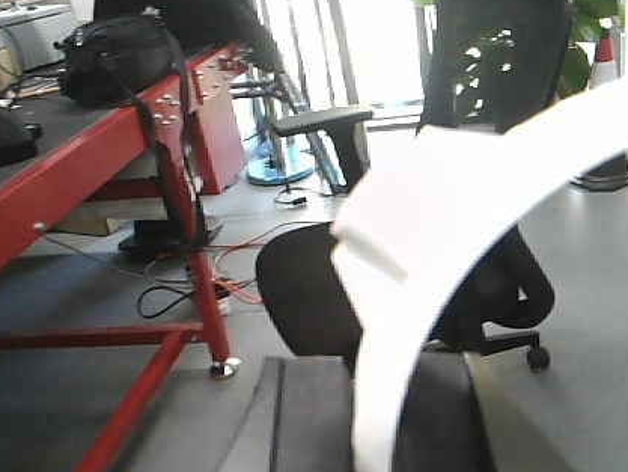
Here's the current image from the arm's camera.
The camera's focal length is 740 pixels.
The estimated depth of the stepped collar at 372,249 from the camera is 10 centimeters.
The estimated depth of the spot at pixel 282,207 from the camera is 290 centimeters.
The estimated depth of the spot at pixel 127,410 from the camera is 170 centimeters.
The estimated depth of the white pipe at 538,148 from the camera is 9 centimeters.
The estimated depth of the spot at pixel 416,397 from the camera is 9 centimeters.
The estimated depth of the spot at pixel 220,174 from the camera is 202 centimeters.
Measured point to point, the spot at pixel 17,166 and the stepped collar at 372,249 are 134 centimeters apart.
